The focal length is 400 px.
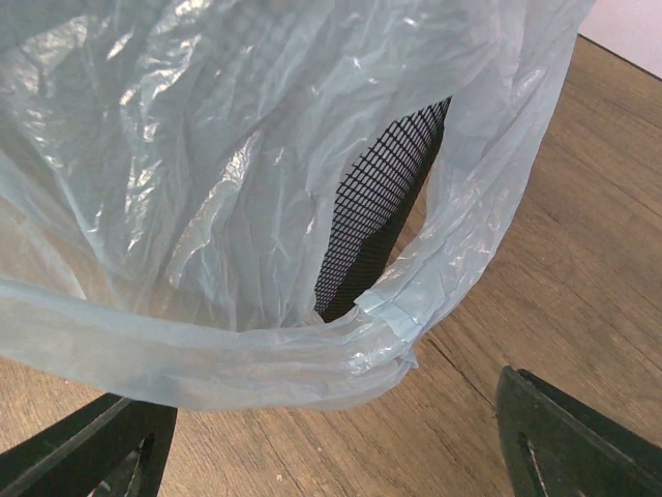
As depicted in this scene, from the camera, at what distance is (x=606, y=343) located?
10.97 inches

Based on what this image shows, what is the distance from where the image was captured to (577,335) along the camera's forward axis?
0.922 ft

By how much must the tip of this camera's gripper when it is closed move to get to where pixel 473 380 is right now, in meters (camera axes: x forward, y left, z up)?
(0.169, -0.093, -0.052)

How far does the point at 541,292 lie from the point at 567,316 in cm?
2.3

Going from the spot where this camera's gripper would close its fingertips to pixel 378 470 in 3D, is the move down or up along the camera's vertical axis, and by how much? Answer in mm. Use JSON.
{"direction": "down", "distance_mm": 96}

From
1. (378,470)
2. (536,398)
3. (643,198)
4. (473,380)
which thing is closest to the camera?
(536,398)

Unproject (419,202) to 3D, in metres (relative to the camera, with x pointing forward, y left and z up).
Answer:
(0.337, -0.075, 0.038)

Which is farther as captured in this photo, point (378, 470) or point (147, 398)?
point (378, 470)

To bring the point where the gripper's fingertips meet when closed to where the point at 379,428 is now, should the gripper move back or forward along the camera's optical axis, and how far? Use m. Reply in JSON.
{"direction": "forward", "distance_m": 0.153}

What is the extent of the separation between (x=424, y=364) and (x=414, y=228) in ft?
0.354

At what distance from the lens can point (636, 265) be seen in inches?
12.25

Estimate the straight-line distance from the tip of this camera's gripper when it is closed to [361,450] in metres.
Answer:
0.171

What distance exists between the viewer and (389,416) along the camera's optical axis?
25.1 cm

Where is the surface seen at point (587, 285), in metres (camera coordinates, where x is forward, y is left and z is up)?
(0.302, -0.195, -0.028)

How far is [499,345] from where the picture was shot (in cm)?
27.6

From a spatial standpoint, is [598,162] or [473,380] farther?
[598,162]

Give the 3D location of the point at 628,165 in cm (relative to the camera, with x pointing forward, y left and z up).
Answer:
(36.5, -27.4, 7.6)

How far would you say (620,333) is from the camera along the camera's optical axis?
0.282 meters

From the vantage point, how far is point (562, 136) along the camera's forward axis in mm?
382

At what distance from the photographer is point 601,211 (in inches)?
13.27

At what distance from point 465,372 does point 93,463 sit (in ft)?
0.801

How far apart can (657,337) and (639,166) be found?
169mm

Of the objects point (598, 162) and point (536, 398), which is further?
point (598, 162)

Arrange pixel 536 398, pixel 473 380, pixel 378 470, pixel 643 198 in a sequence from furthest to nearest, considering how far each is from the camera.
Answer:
pixel 643 198 > pixel 473 380 > pixel 378 470 > pixel 536 398

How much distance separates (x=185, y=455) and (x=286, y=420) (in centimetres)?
6.2

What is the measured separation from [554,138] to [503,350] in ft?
0.740

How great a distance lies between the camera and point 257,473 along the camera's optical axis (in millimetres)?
234
